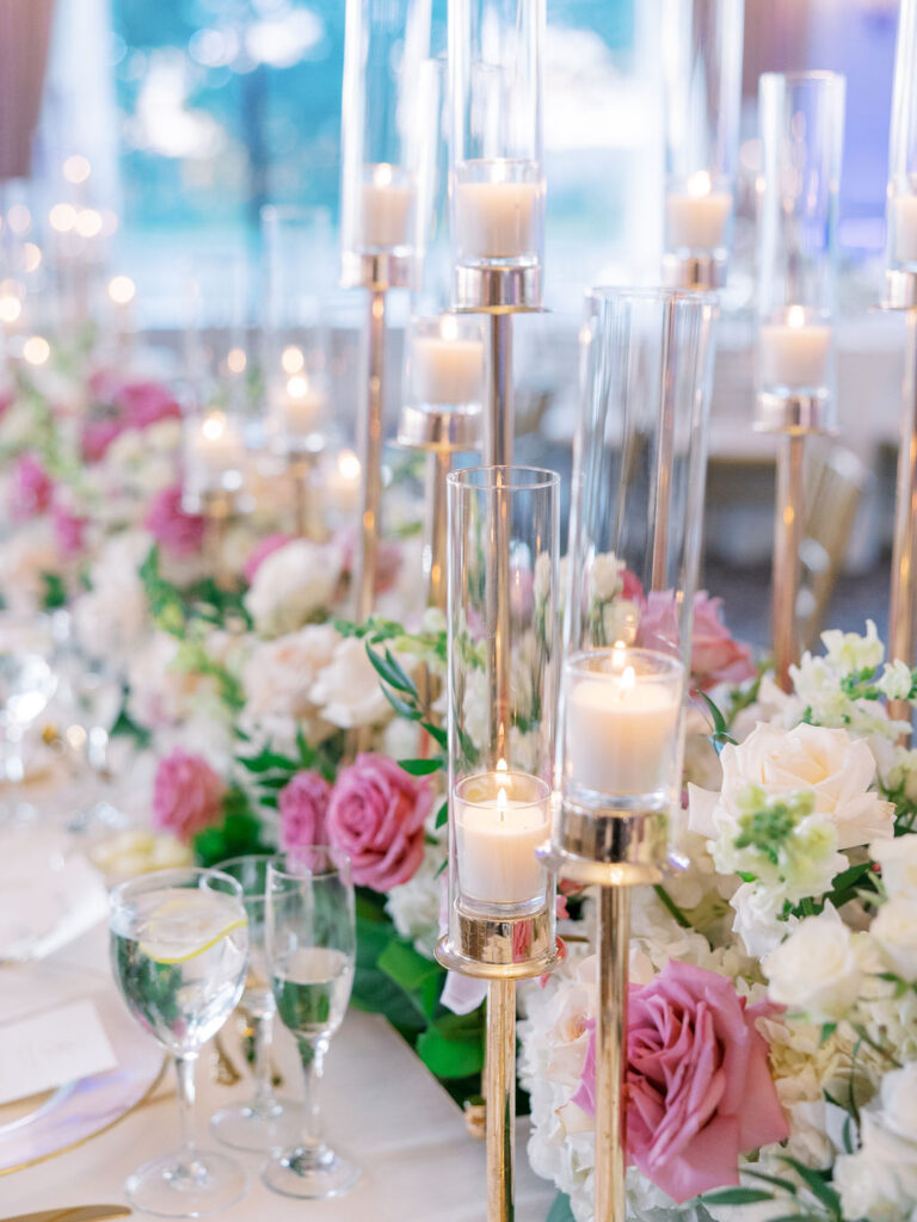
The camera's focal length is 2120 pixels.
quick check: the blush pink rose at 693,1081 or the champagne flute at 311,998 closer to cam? In the depth comparison of the blush pink rose at 693,1081 and the champagne flute at 311,998, the closer one is the blush pink rose.
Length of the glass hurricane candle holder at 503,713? The span of the glass hurricane candle holder at 503,713 along its longest direction is 0.28 m.
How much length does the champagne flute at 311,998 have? The actual length of the champagne flute at 311,998 is close to 0.22 m.
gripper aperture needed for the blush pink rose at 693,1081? To grasp the blush pink rose at 693,1081, the gripper must open about 0.10 m.
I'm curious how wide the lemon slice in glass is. The span of the lemon slice in glass from edge to edge is 0.04 m.
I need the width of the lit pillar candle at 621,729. The true width of the lit pillar candle at 621,729 is 0.06 m.
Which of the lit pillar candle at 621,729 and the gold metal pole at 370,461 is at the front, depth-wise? Between the lit pillar candle at 621,729 and the gold metal pole at 370,461, the one that comes first in depth is the lit pillar candle.
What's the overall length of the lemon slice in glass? The real-world length of the lemon slice in glass comes to approximately 0.07 m.
